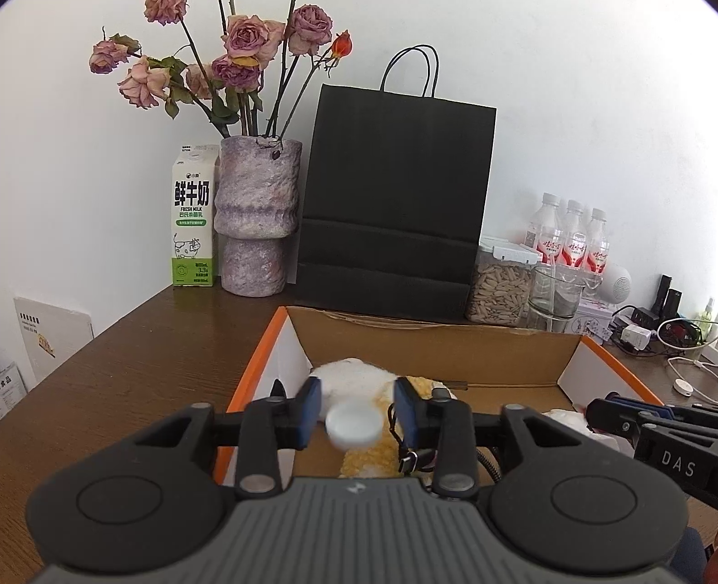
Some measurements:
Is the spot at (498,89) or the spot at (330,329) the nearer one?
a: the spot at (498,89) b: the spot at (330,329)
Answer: b
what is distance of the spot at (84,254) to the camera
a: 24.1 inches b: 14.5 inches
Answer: a
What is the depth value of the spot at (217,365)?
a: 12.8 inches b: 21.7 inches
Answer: a
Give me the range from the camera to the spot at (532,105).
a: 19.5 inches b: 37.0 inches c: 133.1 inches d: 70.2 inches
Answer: a
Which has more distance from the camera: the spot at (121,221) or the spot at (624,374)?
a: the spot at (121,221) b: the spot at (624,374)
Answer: a
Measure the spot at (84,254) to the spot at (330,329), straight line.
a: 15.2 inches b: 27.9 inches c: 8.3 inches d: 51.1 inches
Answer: b
